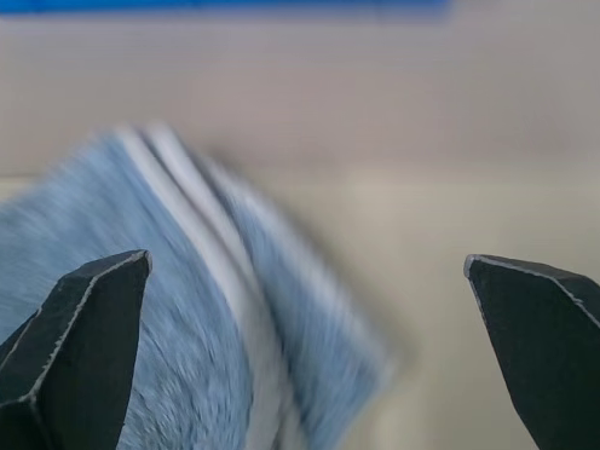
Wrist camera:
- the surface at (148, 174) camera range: 7.4 inches
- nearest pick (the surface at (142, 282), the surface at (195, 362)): The surface at (142, 282)
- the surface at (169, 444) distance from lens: 5.2 inches
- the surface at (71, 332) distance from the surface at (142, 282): 1.3 inches
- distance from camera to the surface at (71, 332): 2.5 inches
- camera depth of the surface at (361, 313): 5.9 inches
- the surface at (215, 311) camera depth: 6.0 inches
